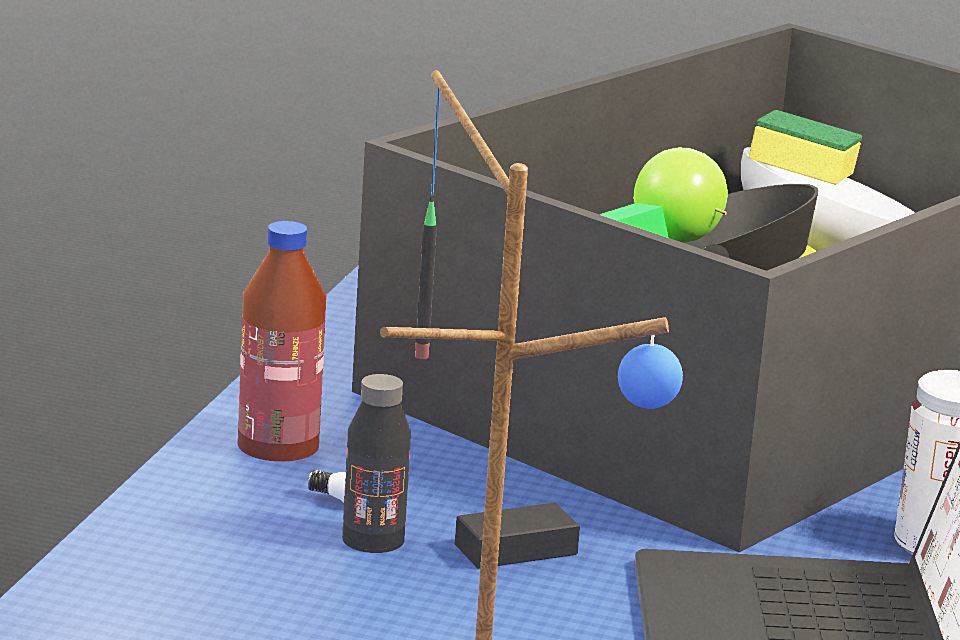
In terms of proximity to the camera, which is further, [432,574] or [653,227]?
[653,227]

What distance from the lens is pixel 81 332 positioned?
4.179m

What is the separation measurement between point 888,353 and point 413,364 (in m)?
0.385

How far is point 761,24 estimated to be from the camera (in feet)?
20.111

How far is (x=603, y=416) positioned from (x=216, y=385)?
6.469 ft

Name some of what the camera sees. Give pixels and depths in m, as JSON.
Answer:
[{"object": "bottle", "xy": [377, 468], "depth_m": 1.988}, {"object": "pen", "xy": [426, 279], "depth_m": 1.804}]

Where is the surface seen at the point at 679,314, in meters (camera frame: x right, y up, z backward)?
(0.149, 0.004, -2.038)

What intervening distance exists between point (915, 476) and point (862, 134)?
2.074 ft

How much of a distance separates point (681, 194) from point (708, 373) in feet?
0.775

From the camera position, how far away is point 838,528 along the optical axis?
2105mm

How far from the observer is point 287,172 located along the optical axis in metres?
4.951

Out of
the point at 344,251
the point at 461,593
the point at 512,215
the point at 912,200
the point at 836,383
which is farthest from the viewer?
the point at 344,251

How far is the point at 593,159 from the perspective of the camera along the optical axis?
96.03 inches

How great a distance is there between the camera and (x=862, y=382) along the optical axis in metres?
2.124

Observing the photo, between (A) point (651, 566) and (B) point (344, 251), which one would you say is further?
(B) point (344, 251)

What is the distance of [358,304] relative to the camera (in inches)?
88.98

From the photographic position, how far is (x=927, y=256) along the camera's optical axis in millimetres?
2146

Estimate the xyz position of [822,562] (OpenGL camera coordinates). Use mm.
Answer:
(253, -179, -2021)
